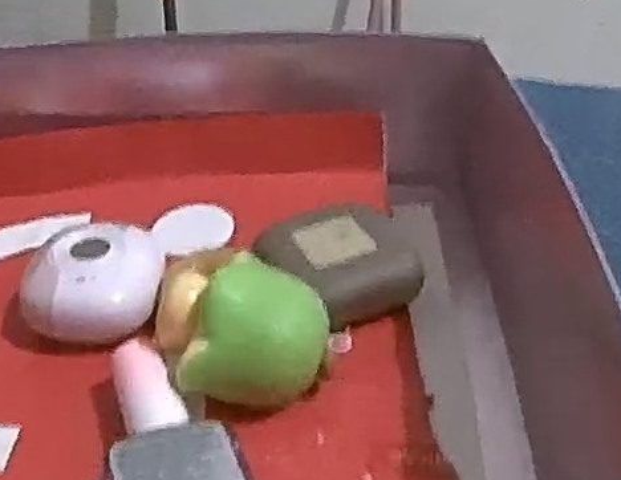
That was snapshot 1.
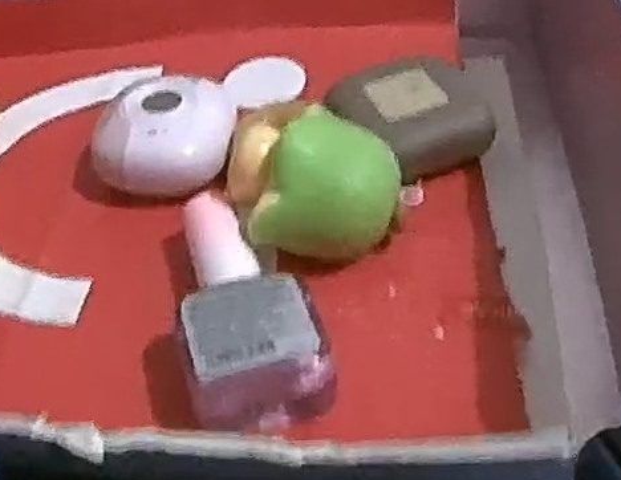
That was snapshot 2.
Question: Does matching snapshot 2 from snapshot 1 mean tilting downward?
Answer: yes

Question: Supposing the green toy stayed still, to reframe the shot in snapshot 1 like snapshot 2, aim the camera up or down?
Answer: down

